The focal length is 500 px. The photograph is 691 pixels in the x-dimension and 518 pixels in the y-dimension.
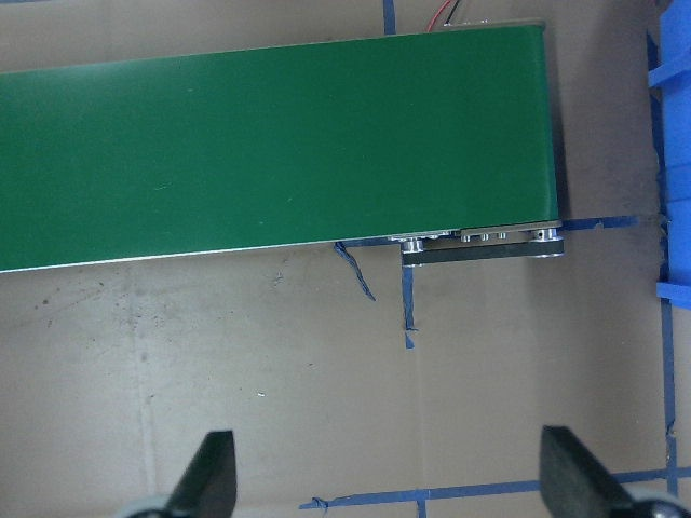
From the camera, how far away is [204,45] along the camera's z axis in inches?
17.73

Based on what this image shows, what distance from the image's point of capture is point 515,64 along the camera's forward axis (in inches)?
15.09

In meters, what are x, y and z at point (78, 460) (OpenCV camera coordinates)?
(-0.249, 0.186, 0.463)

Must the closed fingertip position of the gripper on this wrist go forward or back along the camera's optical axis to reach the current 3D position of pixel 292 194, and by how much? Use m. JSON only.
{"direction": "forward", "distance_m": 0.224}

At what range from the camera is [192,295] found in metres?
0.458

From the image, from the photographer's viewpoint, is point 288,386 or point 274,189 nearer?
point 274,189

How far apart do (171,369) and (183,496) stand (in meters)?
0.375

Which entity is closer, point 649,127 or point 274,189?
point 274,189

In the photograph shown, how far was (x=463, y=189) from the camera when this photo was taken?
1.263ft

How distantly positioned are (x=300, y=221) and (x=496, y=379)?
237 millimetres

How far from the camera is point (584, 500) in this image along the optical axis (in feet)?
0.386

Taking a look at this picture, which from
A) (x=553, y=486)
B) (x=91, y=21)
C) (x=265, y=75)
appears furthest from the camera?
(x=91, y=21)

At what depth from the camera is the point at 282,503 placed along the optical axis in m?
0.467

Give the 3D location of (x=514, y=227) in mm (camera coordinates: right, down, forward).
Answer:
(128, -24, 384)

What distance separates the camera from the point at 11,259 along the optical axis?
1.256ft

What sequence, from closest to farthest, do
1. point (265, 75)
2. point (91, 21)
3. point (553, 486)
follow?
point (553, 486) < point (265, 75) < point (91, 21)

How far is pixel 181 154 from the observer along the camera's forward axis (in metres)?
0.382

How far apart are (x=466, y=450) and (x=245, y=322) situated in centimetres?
23.7

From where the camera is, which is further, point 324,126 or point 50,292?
point 50,292

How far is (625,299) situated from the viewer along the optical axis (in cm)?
46.3

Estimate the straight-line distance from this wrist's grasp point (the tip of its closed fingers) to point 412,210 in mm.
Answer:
247

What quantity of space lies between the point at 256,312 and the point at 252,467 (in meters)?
0.145

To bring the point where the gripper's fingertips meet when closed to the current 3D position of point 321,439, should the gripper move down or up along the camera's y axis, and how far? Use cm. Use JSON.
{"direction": "down", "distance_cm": 11.0}

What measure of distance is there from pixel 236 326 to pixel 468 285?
0.706ft

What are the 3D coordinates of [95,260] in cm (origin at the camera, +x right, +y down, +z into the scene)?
(-19.2, 0.1, 38.2)

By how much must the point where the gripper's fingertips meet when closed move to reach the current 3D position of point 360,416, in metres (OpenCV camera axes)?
(0.000, 0.088, 0.304)

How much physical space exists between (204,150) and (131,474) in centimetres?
30.8
